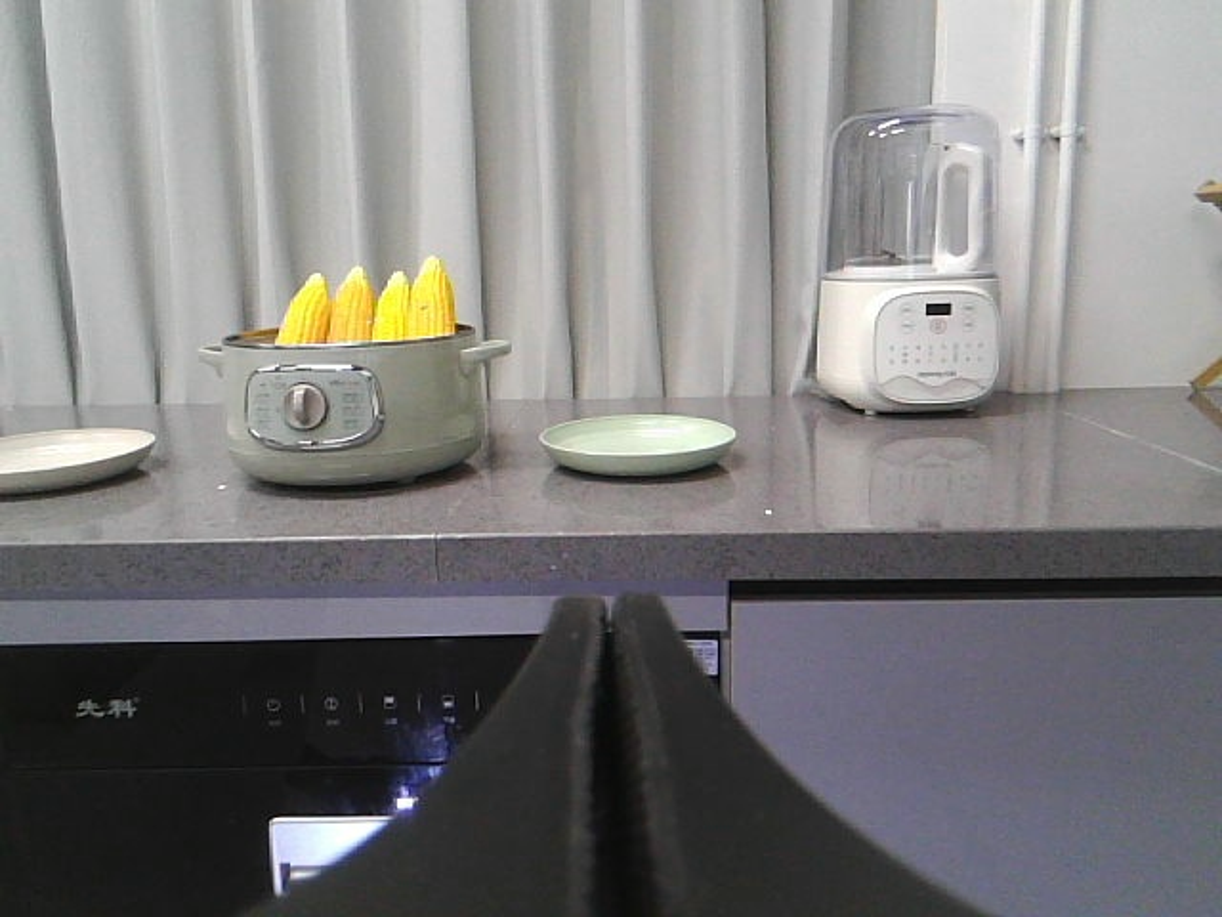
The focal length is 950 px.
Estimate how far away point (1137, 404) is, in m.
1.175
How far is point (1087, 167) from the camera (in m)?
1.244
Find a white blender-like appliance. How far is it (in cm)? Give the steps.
Position in the image: (909, 323)
Opposite edges: (827, 258), (991, 258)
Span in pixels = 991 - 827 = 164 px
Actual span ≈ 19.7 cm
Distance = focal length · actual span / span in pixels = 950 · 19.7 / 164 = 114.1 cm
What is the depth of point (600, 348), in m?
1.317
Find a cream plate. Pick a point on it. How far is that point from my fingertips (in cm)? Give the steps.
Where the fingertips would meet: pixel (611, 666), depth ≈ 12.0 cm
Cream plate: pixel (680, 449), depth ≈ 88.7 cm
Ahead = object depth - fingertip depth = 88.7 - 12.0 = 76.7 cm
Right of the fingertips ≈ 6.5 cm
Down from the fingertips ≈ -1.0 cm
Straight-line distance = √(ahead² + right² + down²) = √(76.7² + 6.5² + (-1.0)²) = 77.0 cm
